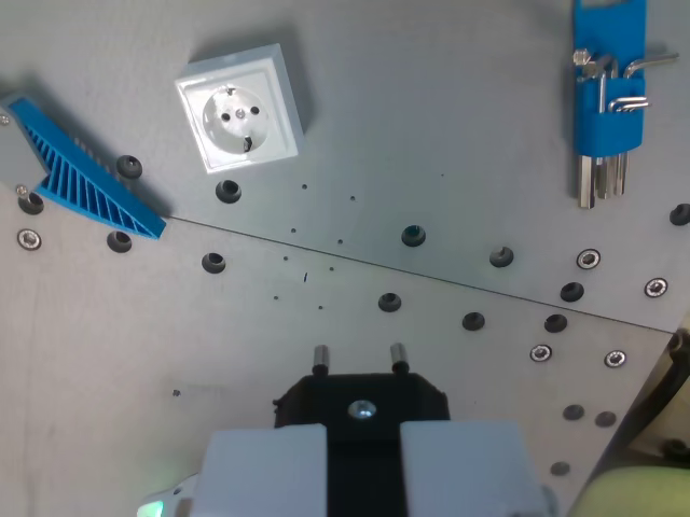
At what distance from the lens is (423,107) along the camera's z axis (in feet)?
1.462

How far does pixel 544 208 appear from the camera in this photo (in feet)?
1.580

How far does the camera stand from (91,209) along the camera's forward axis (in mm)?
446

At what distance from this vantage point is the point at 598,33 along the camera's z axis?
16.62 inches

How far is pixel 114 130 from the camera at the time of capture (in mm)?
453

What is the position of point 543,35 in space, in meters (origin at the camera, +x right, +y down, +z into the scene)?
(0.128, -0.146, 0.426)

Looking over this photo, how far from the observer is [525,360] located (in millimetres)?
545

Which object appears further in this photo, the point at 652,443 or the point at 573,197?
the point at 652,443

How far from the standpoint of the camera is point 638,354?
21.42 inches

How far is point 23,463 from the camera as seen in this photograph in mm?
594

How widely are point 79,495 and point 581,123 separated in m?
0.535

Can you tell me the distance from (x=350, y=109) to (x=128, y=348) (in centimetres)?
26.5

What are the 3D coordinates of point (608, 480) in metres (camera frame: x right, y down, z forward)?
(0.511, 0.424, 1.286)

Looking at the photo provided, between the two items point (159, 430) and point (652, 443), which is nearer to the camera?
point (159, 430)

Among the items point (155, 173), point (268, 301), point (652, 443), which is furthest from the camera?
point (652, 443)

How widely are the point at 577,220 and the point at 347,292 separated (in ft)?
0.588

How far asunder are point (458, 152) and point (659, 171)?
145mm

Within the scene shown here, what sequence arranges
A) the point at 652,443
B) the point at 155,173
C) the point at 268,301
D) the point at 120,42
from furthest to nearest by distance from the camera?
the point at 652,443 → the point at 268,301 → the point at 155,173 → the point at 120,42

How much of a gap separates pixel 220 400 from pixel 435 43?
33.4 centimetres

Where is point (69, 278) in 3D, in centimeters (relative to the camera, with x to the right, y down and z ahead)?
(-20.9, 1.2, 50.6)

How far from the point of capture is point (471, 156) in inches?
18.19

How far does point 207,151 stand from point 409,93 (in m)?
0.139
